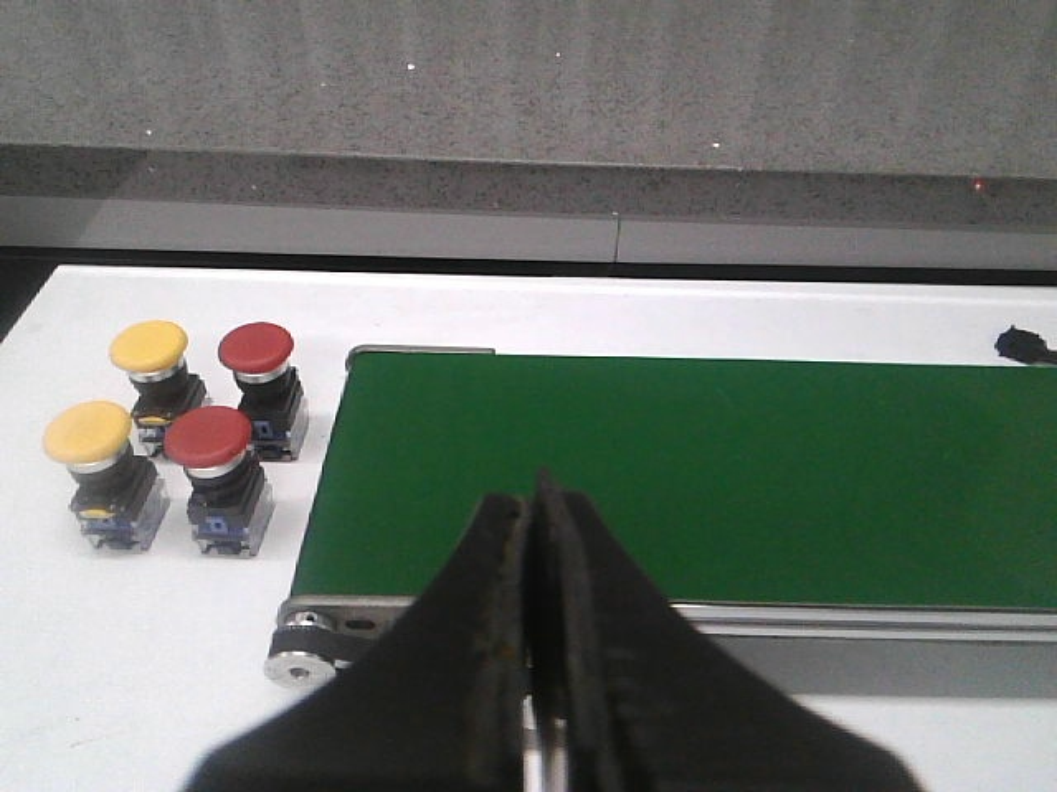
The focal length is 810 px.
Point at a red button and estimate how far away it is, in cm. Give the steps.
Position in the image: (258, 347)
Edges: (220, 348), (293, 348)
Apparent size = 293 - 220 = 73 px
True size: about 3.8 cm
Depth = focal length * true size / apparent size = 810 * 3.8 / 73 = 42.2 cm
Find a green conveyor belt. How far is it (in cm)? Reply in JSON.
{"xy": [753, 479], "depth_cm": 37.7}
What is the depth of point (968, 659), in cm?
35.1
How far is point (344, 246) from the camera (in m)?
0.601
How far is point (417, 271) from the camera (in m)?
0.616
